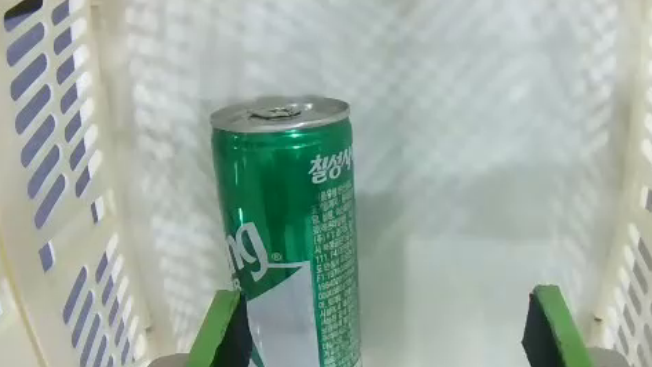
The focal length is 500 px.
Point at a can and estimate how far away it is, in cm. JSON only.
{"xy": [283, 149], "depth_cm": 15.6}
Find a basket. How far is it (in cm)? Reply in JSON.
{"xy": [542, 7], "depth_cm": 19.0}
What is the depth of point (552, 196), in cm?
21.5
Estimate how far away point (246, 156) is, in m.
0.157
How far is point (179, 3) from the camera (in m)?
0.191
